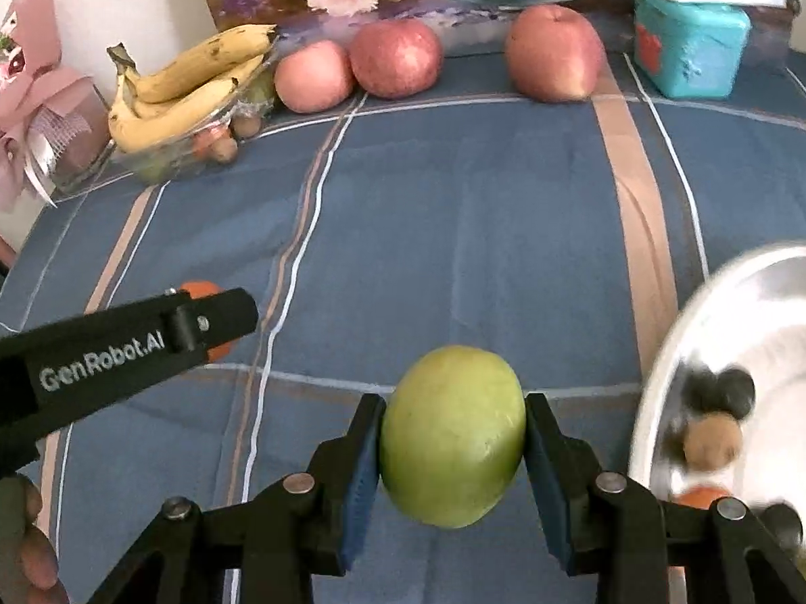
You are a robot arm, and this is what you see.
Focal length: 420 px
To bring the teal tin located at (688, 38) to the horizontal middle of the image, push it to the left.
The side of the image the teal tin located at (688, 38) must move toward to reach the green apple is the left.
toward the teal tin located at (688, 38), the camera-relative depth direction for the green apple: farther
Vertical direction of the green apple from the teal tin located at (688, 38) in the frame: down
